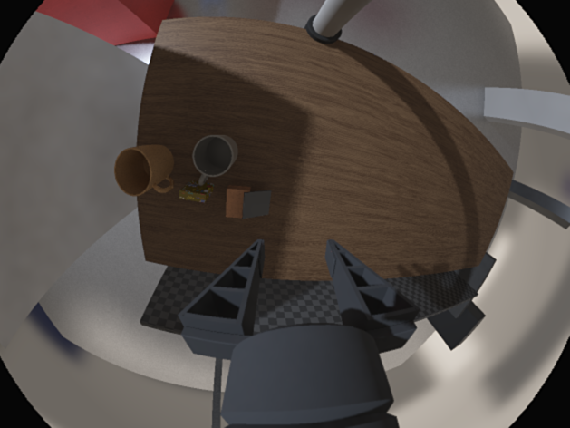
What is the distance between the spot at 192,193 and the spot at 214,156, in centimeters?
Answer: Roughly 11.1 cm
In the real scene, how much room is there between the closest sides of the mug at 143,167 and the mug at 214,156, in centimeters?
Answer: Roughly 6.6 cm
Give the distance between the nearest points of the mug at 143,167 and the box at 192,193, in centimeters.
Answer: Roughly 2.7 cm
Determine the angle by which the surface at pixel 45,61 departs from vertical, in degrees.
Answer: Roughly 0 degrees
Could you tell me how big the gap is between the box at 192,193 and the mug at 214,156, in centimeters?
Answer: Roughly 0.9 cm
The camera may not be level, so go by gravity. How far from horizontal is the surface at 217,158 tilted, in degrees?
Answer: Roughly 0 degrees
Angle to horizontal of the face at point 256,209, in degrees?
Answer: Roughly 32 degrees
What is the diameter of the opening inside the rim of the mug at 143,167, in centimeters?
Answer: Roughly 9.2 cm
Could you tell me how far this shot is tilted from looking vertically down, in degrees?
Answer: Roughly 24 degrees
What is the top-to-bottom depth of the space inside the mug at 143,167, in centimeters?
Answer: Roughly 11.6 cm
